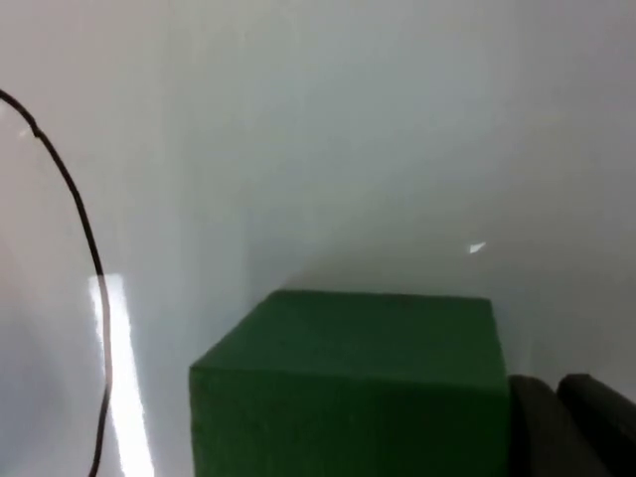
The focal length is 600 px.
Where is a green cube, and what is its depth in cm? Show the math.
Position in the image: (330, 385)
Edges: (190, 384), (506, 384)
Size in pixels = 506 - 190 = 316 px
Actual size ~ 5.1 cm
Depth = focal length * actual size / size in pixels = 600 * 5.1 / 316 = 9.7 cm
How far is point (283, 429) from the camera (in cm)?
9.9
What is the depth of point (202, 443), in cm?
10.3
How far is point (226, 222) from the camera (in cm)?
14.9
